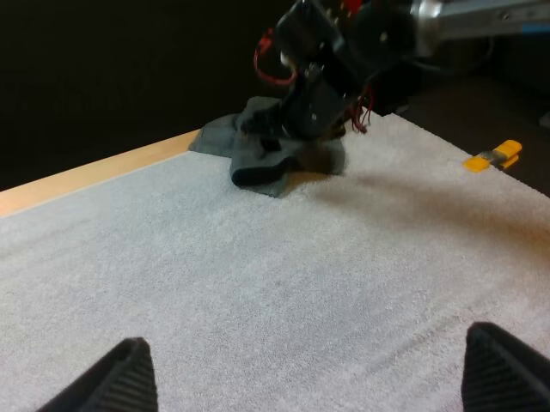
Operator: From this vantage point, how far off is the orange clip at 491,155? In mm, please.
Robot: Roughly 704 mm.
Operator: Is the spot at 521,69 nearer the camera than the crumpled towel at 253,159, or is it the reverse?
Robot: Should be the crumpled towel at 253,159.
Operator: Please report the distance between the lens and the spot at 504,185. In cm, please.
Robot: The camera is 65.1 cm from the spot at 504,185.
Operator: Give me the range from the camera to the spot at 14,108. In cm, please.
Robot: Close to 65.2 cm.
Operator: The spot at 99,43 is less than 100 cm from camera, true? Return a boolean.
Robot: True
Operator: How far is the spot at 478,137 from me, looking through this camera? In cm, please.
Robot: Maybe 76.0 cm.
